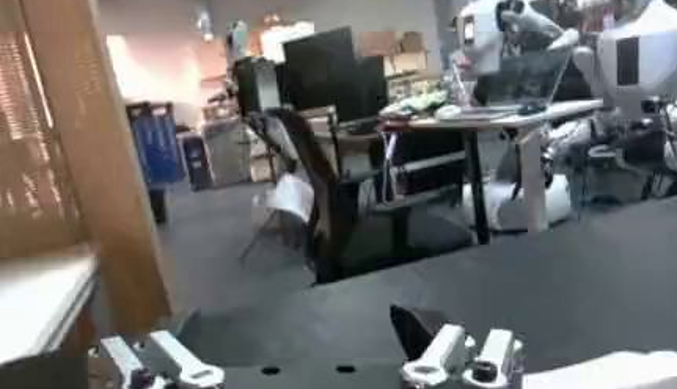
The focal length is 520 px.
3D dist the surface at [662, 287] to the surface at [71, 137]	115.4 centimetres.
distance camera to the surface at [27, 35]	115.9 centimetres.
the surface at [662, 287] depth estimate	47.3 centimetres.
